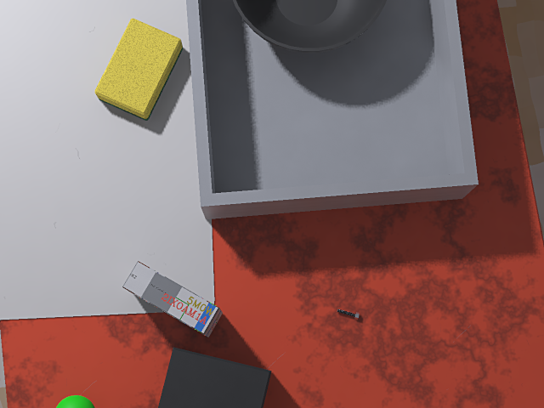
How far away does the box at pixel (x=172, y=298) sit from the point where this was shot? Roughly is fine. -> approximately 0.88 metres
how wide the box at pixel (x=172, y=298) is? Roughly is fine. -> approximately 0.03 metres
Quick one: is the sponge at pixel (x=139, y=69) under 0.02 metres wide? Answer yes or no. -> no
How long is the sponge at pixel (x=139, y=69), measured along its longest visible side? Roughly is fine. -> approximately 0.09 metres
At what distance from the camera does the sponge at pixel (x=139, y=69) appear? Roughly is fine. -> approximately 0.97 metres
